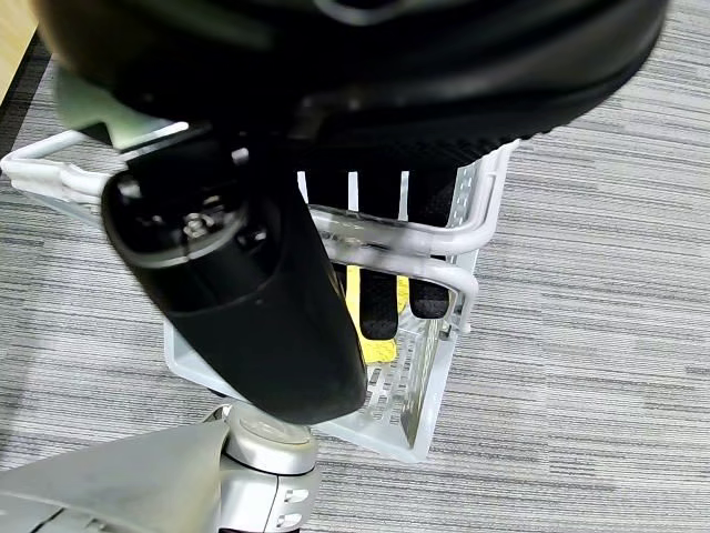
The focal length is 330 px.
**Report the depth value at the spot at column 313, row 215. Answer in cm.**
10.9 cm.

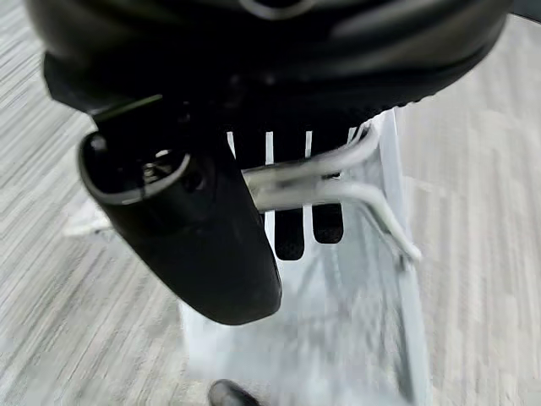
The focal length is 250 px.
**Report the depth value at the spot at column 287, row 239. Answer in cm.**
12.8 cm.

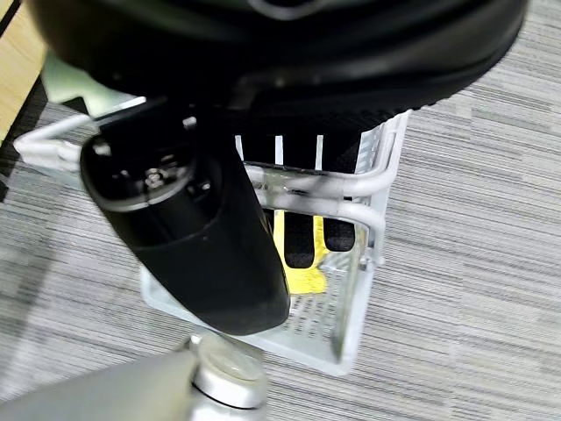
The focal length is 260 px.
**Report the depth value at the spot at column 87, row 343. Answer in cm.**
56.6 cm.

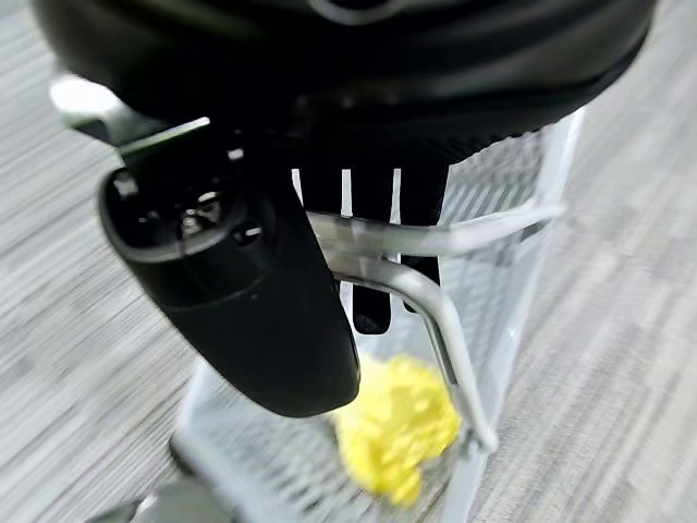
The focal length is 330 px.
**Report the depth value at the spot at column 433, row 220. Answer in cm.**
11.1 cm.

